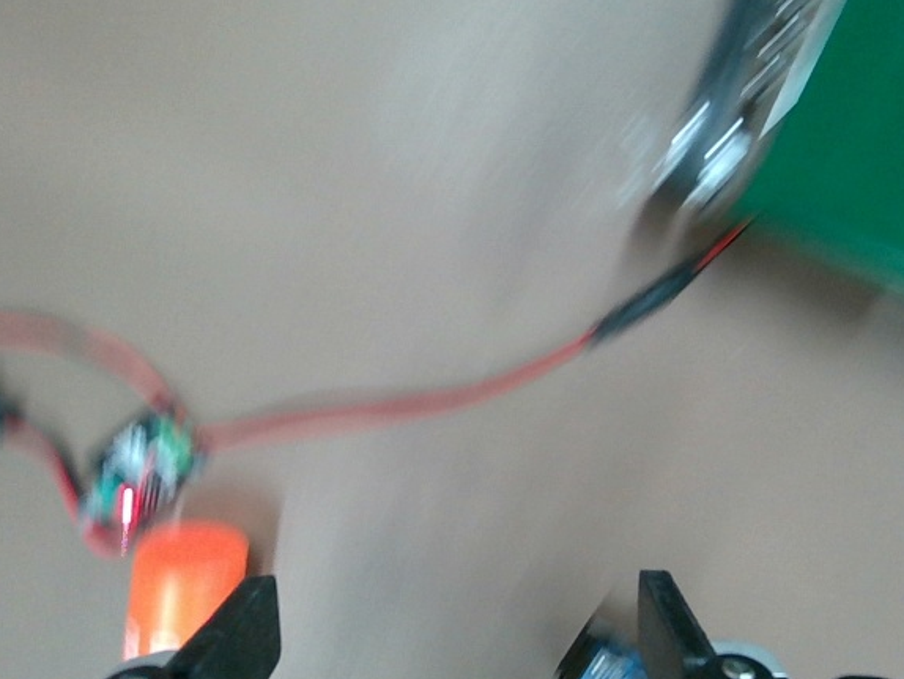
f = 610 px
Fingertips to the orange cylinder at pixel [189, 563]: how far? -> 16.2 cm
